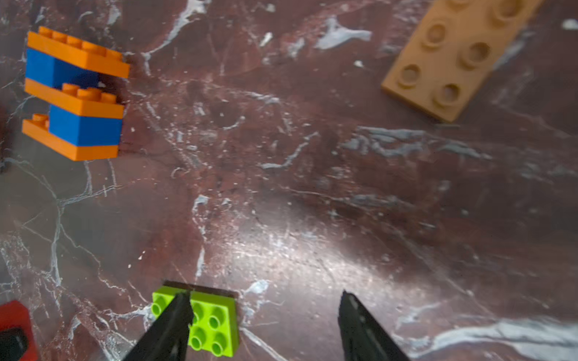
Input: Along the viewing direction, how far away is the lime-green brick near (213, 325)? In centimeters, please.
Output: Roughly 15.9 cm.
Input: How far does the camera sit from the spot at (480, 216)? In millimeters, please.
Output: Estimated at 120 mm.
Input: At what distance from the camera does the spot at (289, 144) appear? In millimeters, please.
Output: Roughly 140 mm.
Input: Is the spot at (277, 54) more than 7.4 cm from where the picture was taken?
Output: Yes.
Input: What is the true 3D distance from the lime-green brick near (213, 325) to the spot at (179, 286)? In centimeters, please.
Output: My estimate is 4.1 cm.
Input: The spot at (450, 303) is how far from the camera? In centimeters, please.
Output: About 13.0 cm.
